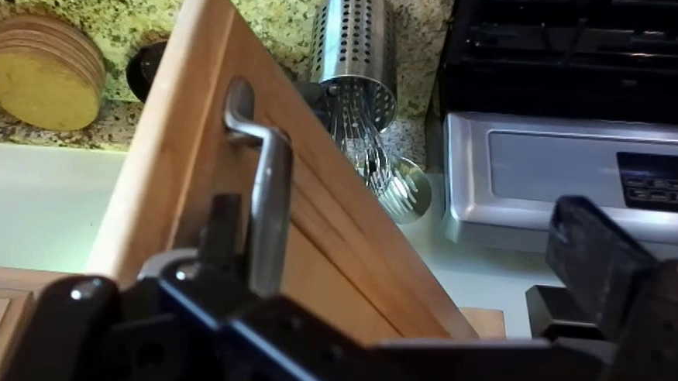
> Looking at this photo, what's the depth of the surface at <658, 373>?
8.6 centimetres
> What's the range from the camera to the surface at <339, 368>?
8.3 centimetres
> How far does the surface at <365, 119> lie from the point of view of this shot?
73.8 centimetres
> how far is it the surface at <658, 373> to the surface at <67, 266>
87.2 centimetres
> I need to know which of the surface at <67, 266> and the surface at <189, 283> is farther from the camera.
the surface at <67, 266>
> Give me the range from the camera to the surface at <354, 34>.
73.6 centimetres
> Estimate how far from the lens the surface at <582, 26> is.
80.8 centimetres
